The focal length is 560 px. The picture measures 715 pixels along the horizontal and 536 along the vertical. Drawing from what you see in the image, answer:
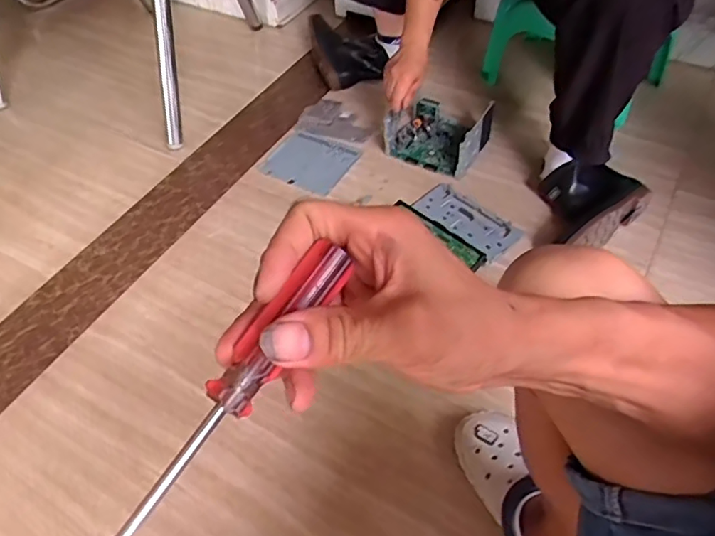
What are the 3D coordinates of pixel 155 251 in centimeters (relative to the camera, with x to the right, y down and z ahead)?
(-38.8, -3.2, 107.0)

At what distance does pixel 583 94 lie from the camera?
0.849 m

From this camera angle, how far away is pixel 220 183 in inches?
46.07

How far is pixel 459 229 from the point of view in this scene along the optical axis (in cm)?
105.0

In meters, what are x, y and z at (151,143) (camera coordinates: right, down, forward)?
(-0.458, -0.277, 1.239)

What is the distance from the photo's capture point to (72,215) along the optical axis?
113.3 cm

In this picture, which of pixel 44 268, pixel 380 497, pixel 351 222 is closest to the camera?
pixel 351 222

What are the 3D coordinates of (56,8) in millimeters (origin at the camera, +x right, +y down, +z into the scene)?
(-889, -768, 1646)

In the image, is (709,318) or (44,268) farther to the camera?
(44,268)

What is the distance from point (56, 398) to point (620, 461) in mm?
836

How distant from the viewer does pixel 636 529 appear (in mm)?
374

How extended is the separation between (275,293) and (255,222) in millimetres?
878

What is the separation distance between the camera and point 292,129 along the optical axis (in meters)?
1.270

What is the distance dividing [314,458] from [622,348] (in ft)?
1.965

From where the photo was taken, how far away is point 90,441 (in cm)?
84.0

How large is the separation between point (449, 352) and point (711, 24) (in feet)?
4.248

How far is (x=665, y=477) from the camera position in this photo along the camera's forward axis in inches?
13.98

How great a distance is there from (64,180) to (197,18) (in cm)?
60.7

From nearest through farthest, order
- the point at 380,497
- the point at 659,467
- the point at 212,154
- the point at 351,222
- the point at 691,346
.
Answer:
the point at 351,222 → the point at 691,346 → the point at 659,467 → the point at 380,497 → the point at 212,154

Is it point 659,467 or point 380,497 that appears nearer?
point 659,467

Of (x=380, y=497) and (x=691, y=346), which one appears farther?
(x=380, y=497)

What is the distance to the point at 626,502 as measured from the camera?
15.06 inches

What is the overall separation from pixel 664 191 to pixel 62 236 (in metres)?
1.177
